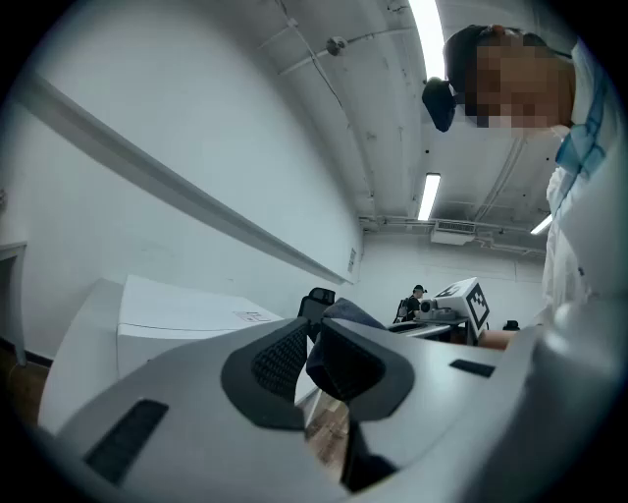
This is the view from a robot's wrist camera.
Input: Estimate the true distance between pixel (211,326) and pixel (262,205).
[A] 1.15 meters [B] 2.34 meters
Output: A
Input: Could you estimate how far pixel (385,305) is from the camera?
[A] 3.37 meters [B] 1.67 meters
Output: A
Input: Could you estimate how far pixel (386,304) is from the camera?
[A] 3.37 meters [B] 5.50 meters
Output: A
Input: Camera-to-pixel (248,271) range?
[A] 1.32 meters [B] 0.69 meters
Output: A
